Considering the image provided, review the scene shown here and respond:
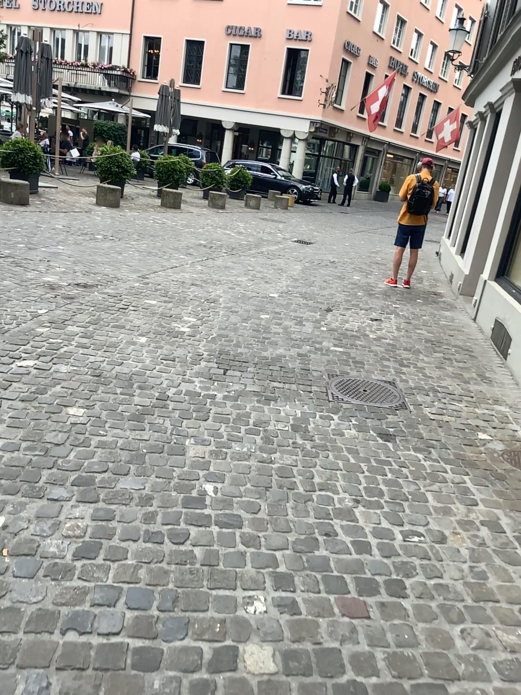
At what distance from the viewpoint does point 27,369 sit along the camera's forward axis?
344 cm

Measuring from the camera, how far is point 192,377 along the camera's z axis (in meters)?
3.68

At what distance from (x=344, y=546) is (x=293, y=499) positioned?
34cm

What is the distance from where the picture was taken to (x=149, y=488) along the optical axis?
2.39 m

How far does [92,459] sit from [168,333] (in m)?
1.98

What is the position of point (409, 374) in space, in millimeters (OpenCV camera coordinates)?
(1126, 261, 4332)

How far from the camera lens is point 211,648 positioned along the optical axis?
1.64 m

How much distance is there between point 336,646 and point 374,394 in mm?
2271

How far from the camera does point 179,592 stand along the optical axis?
184cm

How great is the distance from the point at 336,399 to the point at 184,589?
6.53 ft

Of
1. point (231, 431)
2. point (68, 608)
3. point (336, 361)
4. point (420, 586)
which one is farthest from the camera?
point (336, 361)

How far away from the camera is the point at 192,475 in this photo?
2.54 m

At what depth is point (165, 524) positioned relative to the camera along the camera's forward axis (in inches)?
85.5

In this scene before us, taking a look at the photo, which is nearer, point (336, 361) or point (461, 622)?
point (461, 622)

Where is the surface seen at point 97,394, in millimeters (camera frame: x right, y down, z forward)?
(-908, 302, 3242)

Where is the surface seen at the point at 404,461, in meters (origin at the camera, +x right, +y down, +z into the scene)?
(0.74, 0.62, 2.93)

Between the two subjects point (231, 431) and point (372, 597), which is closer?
point (372, 597)

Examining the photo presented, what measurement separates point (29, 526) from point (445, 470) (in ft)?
6.38

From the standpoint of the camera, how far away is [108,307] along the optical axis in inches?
194

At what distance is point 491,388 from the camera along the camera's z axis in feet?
14.0

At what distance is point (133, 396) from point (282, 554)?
4.92ft

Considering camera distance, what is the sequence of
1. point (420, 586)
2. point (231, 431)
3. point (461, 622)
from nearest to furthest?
1. point (461, 622)
2. point (420, 586)
3. point (231, 431)

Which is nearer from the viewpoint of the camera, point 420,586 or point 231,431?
point 420,586
